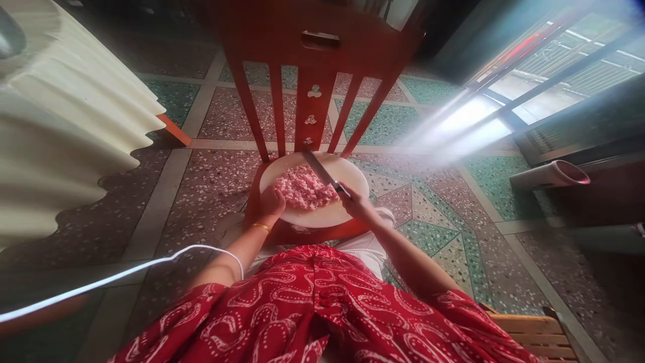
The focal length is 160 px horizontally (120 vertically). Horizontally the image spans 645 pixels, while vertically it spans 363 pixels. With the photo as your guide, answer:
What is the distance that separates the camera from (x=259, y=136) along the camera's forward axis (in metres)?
0.491

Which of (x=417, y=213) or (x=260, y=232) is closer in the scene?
(x=260, y=232)

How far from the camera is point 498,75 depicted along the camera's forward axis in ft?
7.904

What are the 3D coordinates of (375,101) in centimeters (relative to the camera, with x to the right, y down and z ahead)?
(15.4, -30.0, 46.2)

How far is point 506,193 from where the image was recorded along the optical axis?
4.915ft

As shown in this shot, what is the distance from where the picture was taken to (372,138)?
142.2 centimetres

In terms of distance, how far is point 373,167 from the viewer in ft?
4.092

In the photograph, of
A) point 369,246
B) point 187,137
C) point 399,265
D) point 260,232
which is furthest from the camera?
point 187,137

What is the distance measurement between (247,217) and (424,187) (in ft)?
4.237

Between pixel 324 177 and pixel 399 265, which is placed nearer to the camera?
pixel 399 265

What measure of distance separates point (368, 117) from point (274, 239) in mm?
880

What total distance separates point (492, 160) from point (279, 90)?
7.742ft

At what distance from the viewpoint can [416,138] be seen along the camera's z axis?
5.312ft

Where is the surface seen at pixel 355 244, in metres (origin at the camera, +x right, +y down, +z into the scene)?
(0.111, 0.293, 0.542)

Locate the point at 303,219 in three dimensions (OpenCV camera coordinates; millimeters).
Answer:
(-58, 160, 480)

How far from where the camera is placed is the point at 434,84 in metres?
2.248

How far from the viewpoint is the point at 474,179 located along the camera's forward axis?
1474mm

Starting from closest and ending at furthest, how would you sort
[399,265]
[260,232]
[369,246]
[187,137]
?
[399,265]
[260,232]
[369,246]
[187,137]

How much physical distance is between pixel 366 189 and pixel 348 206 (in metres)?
0.222

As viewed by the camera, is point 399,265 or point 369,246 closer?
point 399,265

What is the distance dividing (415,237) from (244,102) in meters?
1.235

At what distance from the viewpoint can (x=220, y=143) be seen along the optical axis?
1111mm

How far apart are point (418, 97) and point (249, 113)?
2.399 meters
